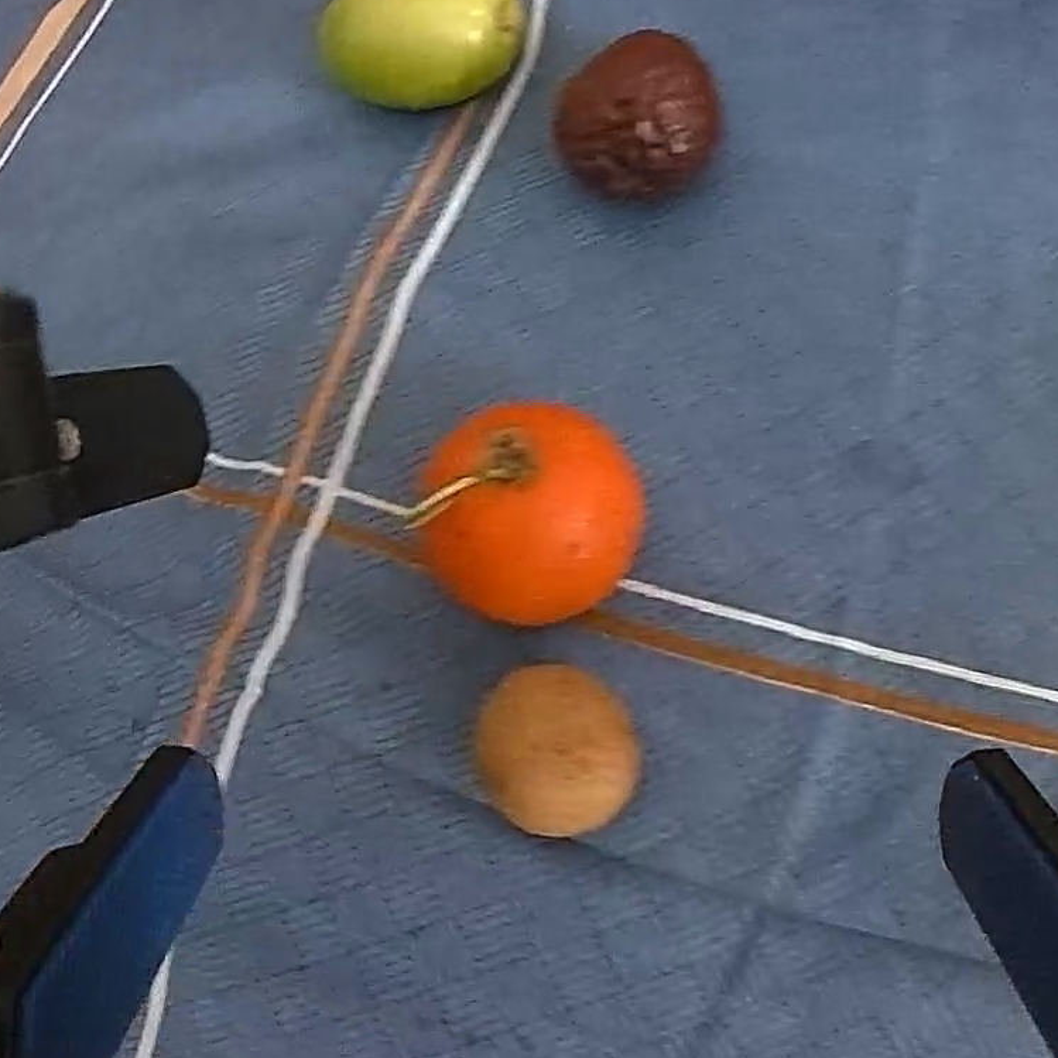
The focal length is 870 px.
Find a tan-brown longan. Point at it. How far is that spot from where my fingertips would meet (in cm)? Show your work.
Where the fingertips would meet: pixel (581, 746), depth ≈ 12.9 cm
Tan-brown longan: pixel (558, 749), depth ≈ 12.1 cm
Forward = object depth − fingertip depth = 12.1 − 12.9 = -0.8 cm
Right of the fingertips ≈ -0.3 cm
Down from the fingertips ≈ -0.2 cm
Straight-line distance = √(forward² + right² + down²) = √((-0.8)² + (-0.3)² + (-0.2)²) = 0.9 cm
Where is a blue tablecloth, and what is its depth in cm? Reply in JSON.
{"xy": [932, 384], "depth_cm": 14.3}
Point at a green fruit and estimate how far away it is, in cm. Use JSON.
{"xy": [421, 33], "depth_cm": 17.1}
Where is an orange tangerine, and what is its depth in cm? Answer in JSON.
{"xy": [531, 512], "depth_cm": 12.4}
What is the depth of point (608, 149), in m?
0.153
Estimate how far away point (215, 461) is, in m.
0.172
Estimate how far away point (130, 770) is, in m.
0.152
